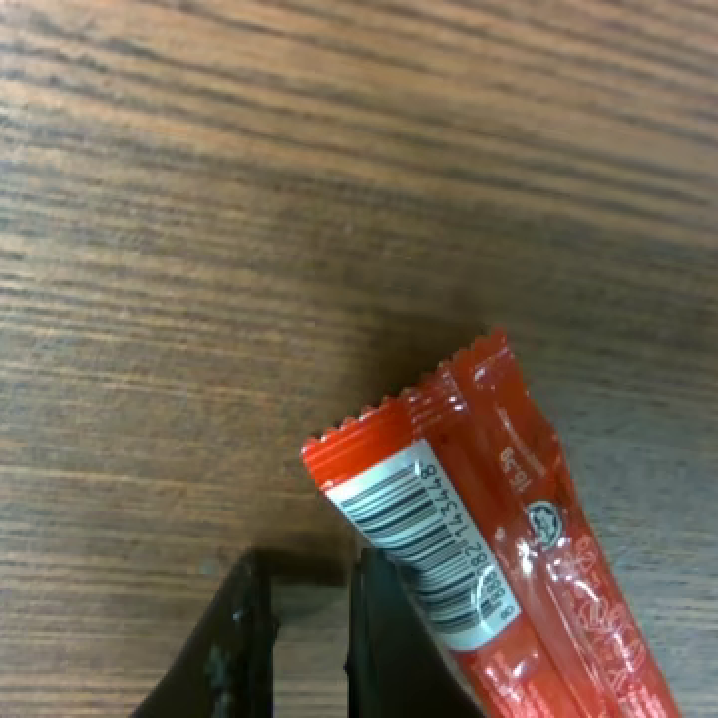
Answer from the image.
Operator: Give the lateral move that would center the gripper on the packet located at x=441, y=469. (in inches) Tell me briefly.
Robot: Approximately 0.7 inches right.
Operator: Homework: given the wrist camera view, must the robot's hand move up or down to point directly at the packet located at x=441, y=469? Tell me briefly.
Robot: In the picture, up.
